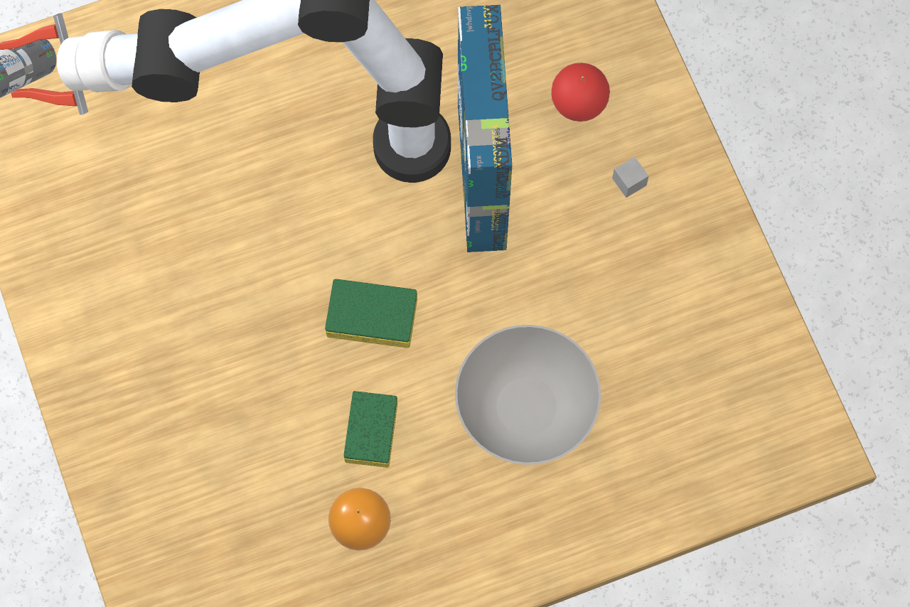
Measured from the camera, the sponge at [371, 313] is 262 cm away.
The distance between the lens and the spot at pixel [530, 444] is 258 cm.
Judging by eye, the spot at pixel [852, 374] is 338 cm from the camera.
Looking through the camera, the block at [630, 177] is about 268 cm away.
Measured in 3D, the distance from the sponge at [371, 313] to the box at [483, 127] is 32 cm.
The real-world distance between the spot at pixel [530, 444] and the block at [630, 177] is approximately 37 cm.
The camera sees the box at [483, 127] at a depth of 243 cm.
Out of the spot at pixel [727, 55] and the spot at pixel [589, 397], closest to the camera is the spot at pixel [589, 397].
